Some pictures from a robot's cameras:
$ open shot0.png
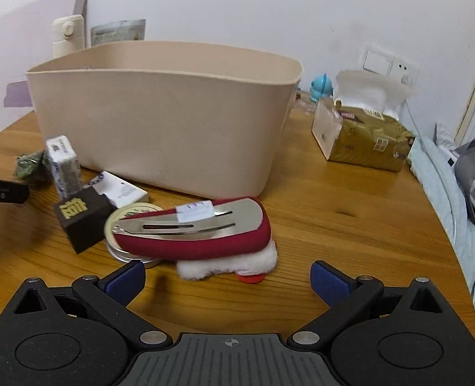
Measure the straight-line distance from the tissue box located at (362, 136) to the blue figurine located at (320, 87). 28.0 centimeters
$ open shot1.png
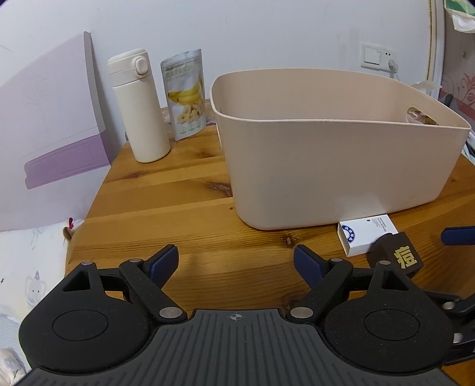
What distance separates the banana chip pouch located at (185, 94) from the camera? 36.1 centimeters
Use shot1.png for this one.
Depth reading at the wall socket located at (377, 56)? 53.2 centimeters
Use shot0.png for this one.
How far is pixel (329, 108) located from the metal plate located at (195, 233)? 27.9 centimeters
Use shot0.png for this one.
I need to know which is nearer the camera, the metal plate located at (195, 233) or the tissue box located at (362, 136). The metal plate
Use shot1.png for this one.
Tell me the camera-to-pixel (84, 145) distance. 48.9 centimeters
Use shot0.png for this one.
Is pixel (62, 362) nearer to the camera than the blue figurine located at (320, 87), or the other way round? Pixel (62, 362)
